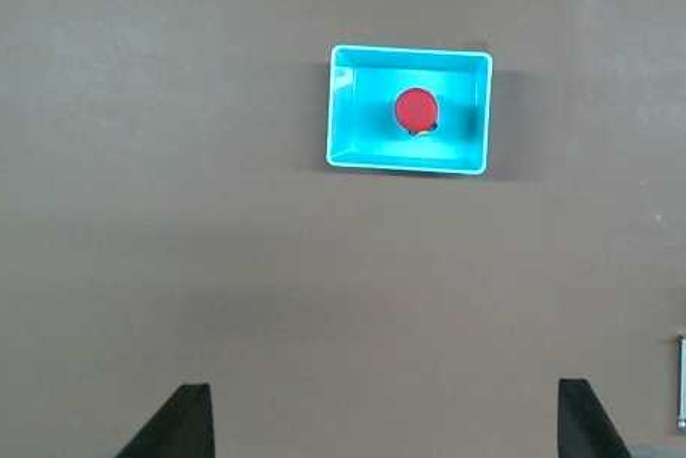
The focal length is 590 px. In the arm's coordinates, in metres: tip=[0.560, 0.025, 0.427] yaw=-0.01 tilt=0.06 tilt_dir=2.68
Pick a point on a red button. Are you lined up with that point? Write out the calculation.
Red button: pixel (415, 106)
Spot straight below the gripper: (439, 207)
Gap right in the image ≈ -0.016 m
Gap up in the image ≈ 0.098 m
Image right, in the arm's axes = (cos(yaw), sin(yaw)) = (cos(-0.01), sin(-0.01)) = (1.000, -0.010)
Image up, in the arm's axes = (-sin(yaw), cos(yaw)) = (0.010, 1.000)
Move = gap right * image right + gap up * image up = -0.016 * (1.000, -0.010) + 0.098 * (0.010, 1.000) = (-0.015, 0.098) m
Goal = tip + move = (0.560, 0.025) + (-0.015, 0.098) = (0.545, 0.123) m
Distance to move = sqrt((-0.015)^2 + 0.098^2) = 0.099 m
Lined up (within 0.02 m)? 0.099 >= 0.02, so no
